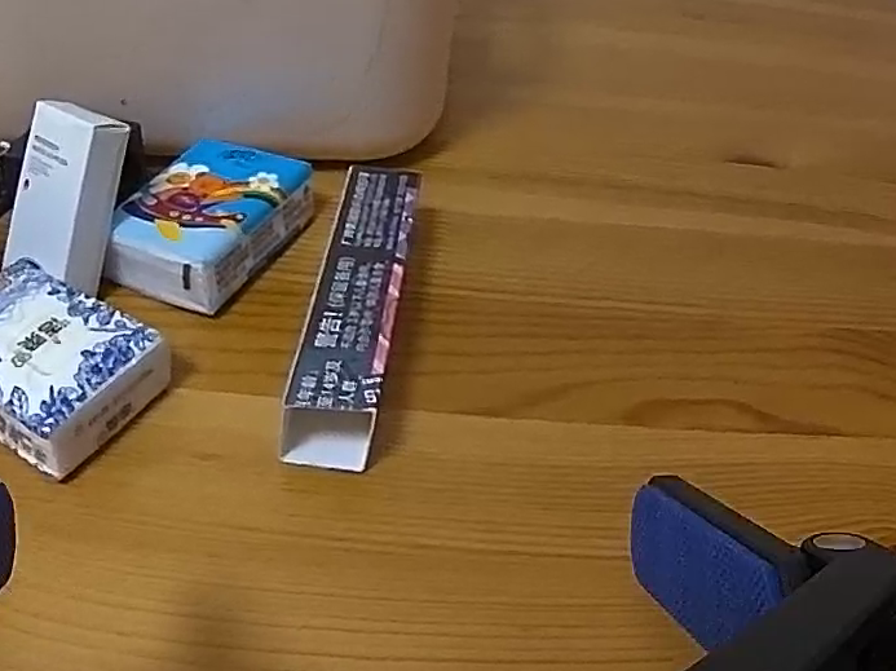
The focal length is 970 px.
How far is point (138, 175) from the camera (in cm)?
35.2
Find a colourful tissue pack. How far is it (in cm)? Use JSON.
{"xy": [215, 224], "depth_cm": 30.4}
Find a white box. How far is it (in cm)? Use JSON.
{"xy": [69, 191], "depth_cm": 29.2}
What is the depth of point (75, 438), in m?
0.249
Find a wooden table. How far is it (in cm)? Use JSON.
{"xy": [732, 260], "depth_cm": 32.2}
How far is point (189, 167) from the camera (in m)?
0.332
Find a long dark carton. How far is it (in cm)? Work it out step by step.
Pixel: (357, 312)
Edges: (308, 310), (393, 326)
Span in pixels = √((393 − 308)² + (326 − 310)²) = 86 px
Real span ≈ 2.4 cm
Distance = focal length × real span ÷ span in pixels = 970 × 2.4 ÷ 86 = 27.1 cm
